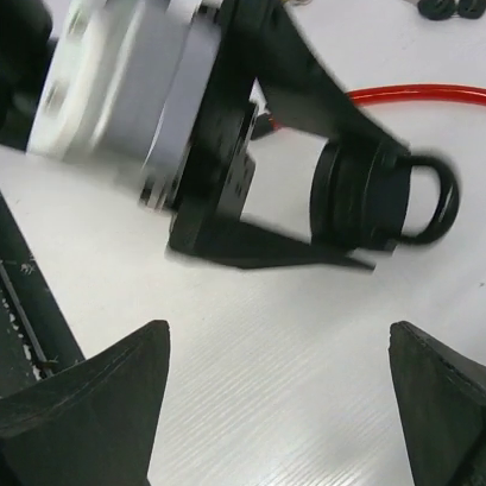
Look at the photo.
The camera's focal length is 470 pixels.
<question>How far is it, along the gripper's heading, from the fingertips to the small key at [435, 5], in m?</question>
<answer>0.394</answer>
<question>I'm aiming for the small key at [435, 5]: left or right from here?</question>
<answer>right</answer>
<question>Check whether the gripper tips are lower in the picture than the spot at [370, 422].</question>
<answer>no</answer>
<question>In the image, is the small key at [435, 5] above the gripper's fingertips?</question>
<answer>yes</answer>
